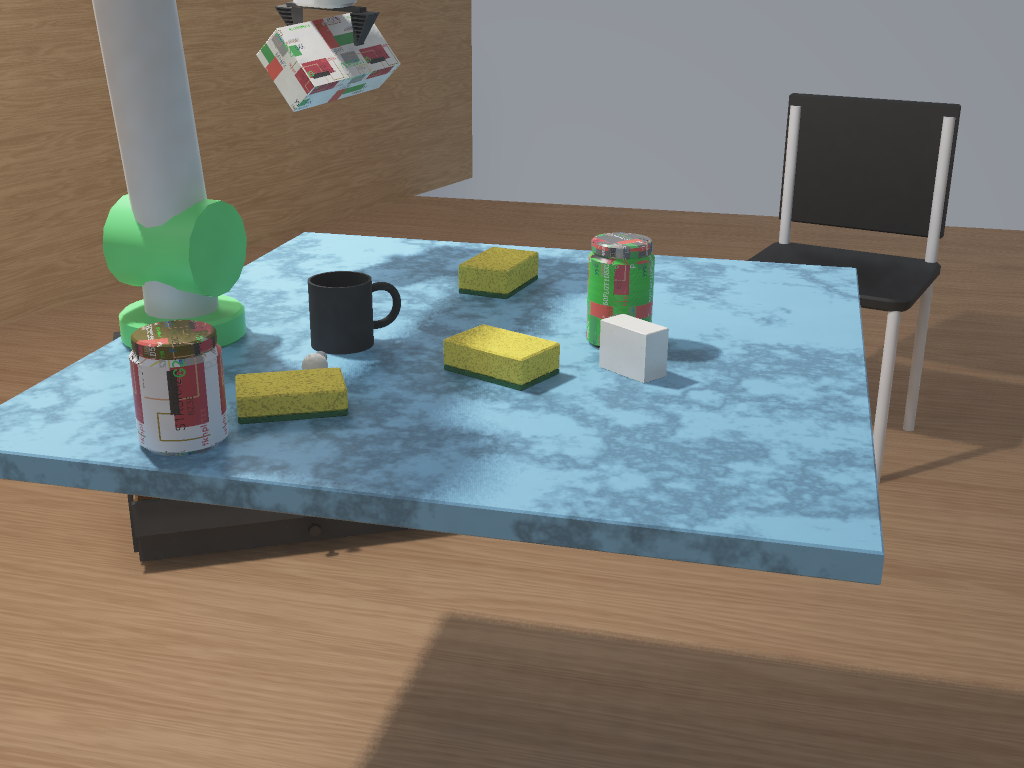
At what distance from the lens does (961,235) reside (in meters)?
5.272

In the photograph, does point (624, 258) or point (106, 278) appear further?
point (106, 278)

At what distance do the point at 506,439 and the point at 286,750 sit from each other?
1.008m

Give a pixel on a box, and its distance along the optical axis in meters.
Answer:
(325, 61), 1.586 meters

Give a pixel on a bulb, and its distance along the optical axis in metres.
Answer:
(315, 361), 1.279 metres

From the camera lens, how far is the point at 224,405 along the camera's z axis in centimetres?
112.1

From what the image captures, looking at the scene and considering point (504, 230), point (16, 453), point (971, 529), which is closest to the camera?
point (16, 453)

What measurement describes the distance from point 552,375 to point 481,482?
278mm

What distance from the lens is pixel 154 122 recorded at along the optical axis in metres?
1.286

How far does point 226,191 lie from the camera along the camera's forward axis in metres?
4.813

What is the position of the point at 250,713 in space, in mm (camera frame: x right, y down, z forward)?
(-439, 553, 2011)

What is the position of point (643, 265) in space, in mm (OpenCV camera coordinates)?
(148, -134, 1352)

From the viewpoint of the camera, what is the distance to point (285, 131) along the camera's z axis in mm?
5061

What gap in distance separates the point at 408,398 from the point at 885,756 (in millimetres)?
1134

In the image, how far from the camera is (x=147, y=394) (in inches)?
42.50

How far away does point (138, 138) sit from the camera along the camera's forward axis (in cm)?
129.3

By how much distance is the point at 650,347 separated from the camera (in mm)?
1278

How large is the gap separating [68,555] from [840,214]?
204.1 centimetres

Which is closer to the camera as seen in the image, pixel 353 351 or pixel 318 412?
pixel 318 412
